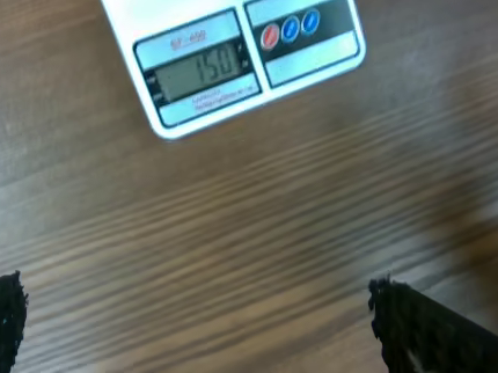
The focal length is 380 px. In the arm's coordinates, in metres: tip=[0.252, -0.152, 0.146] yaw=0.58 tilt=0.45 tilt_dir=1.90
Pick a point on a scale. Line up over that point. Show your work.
Scale: at (226, 55)
Spot straight below the gripper: (178, 211)
Error right in the picture ~ 0.028 m
Error up in the picture ~ 0.100 m
Picture right, in the arm's axes = (cos(yaw), sin(yaw)) = (cos(0.58), sin(0.58)) = (0.836, 0.548)
Picture up, in the arm's axes = (-sin(yaw), cos(yaw)) = (-0.548, 0.836)
Move = error right * picture right + error up * picture up = 0.028 * (0.836, 0.548) + 0.100 * (-0.548, 0.836) = (-0.031, 0.099) m
Target = tip + move = (0.252, -0.152) + (-0.031, 0.099) = (0.221, -0.053) m
Distance to move = sqrt((-0.031)**2 + 0.099**2) = 0.104 m
Lined up before moving (within 0.02 m)? 0.104 >= 0.02, so no
